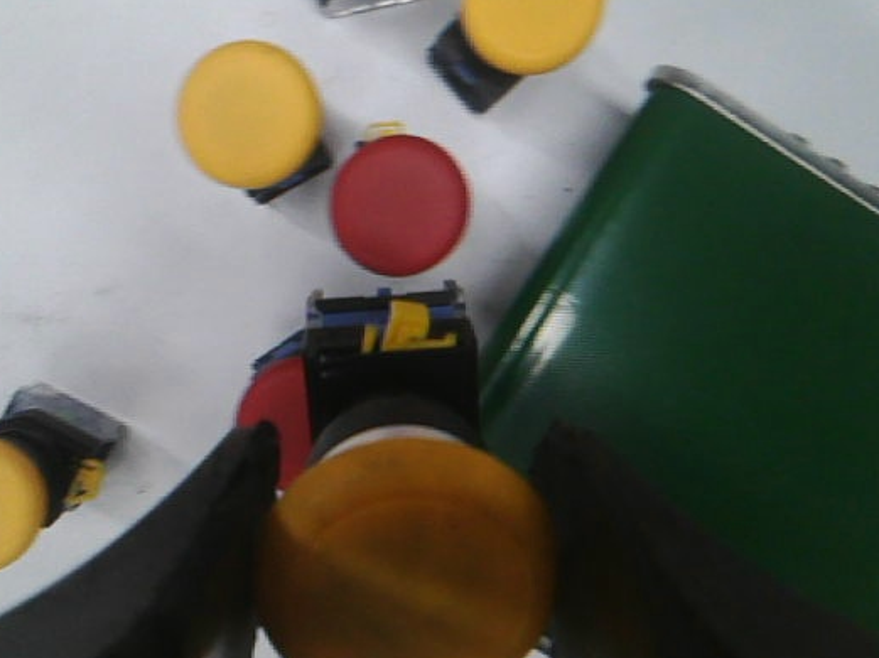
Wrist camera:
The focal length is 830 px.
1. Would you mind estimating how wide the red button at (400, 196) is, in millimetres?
The width across the red button at (400, 196) works out to 36 millimetres.
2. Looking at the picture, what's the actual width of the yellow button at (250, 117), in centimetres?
The width across the yellow button at (250, 117) works out to 3.7 centimetres.
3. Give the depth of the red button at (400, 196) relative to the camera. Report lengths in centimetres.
The camera sees the red button at (400, 196) at a depth of 22.1 centimetres.
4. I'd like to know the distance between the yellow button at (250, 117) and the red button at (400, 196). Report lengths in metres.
The yellow button at (250, 117) and the red button at (400, 196) are 0.044 metres apart.
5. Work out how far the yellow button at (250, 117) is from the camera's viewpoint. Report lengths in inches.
The depth of the yellow button at (250, 117) is 8.6 inches.
